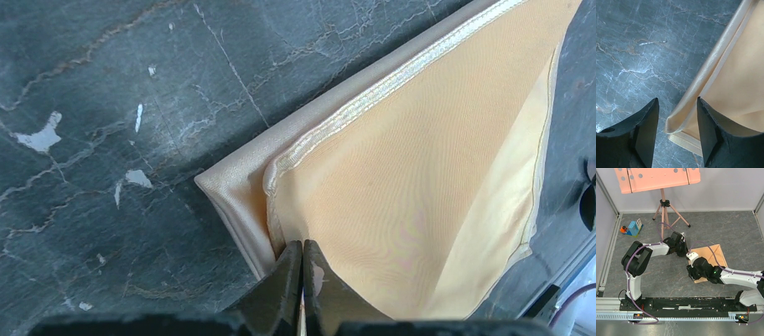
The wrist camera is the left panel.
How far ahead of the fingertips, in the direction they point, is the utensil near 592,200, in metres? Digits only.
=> 0.165
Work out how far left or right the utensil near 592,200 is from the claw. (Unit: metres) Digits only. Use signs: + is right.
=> +0.312
